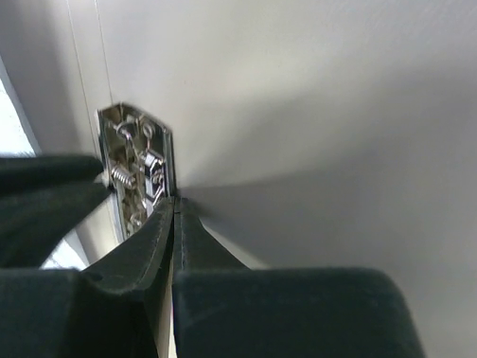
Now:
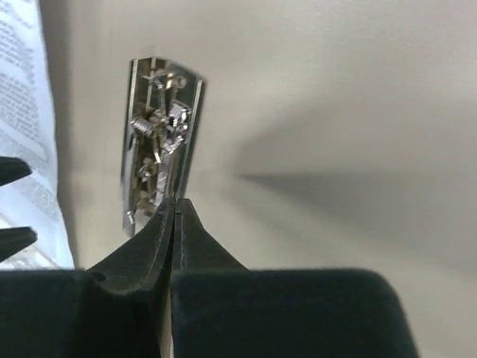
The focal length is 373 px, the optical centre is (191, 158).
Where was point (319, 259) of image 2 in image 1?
hidden
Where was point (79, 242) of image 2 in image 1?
hidden
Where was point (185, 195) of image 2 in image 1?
hidden
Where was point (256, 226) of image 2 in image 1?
hidden
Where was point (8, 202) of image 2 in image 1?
hidden
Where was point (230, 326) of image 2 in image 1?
on the gripper
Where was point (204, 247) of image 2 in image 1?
on the gripper
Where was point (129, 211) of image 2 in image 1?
hidden
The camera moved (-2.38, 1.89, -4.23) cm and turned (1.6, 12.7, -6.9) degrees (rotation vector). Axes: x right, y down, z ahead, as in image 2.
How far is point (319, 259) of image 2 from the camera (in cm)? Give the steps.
In image 1: hidden, so can't triangulate
Estimated depth: about 15.3 cm
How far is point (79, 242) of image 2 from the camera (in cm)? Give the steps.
In image 1: hidden, so can't triangulate
Estimated depth: about 27.0 cm
